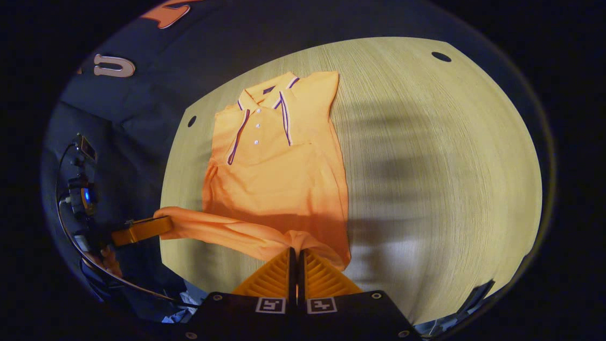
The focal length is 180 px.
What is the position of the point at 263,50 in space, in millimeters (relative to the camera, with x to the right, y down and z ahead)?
(-114, -426, 403)

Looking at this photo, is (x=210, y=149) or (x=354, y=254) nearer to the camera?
(x=354, y=254)

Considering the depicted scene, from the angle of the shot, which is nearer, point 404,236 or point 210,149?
point 404,236

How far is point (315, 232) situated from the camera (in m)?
0.224

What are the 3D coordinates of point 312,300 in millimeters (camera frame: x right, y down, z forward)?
(6, 72, 62)

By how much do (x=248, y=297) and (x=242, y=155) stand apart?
0.303 m

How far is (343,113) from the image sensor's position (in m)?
0.281

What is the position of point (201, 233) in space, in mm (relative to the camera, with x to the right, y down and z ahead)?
(-146, 102, 204)

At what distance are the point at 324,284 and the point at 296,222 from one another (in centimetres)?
15.7

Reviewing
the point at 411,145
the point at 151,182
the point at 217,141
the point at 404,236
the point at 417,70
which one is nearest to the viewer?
the point at 404,236

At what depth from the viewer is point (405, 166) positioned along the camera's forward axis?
211 millimetres

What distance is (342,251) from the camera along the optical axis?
20.1cm

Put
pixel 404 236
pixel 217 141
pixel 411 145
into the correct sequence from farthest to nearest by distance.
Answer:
1. pixel 217 141
2. pixel 411 145
3. pixel 404 236

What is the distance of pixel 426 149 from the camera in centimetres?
20.4

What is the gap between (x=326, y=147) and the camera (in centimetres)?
26.3

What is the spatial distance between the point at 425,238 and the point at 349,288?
15.9cm

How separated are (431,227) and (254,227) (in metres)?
0.227

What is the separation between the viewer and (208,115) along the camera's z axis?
1.596 ft

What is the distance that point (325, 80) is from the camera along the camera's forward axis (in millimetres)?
319

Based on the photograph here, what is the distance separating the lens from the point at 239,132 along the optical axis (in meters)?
0.356

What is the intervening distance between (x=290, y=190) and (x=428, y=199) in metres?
0.204

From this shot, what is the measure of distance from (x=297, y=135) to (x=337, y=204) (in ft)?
0.486

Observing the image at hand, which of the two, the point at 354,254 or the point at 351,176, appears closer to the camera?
the point at 354,254
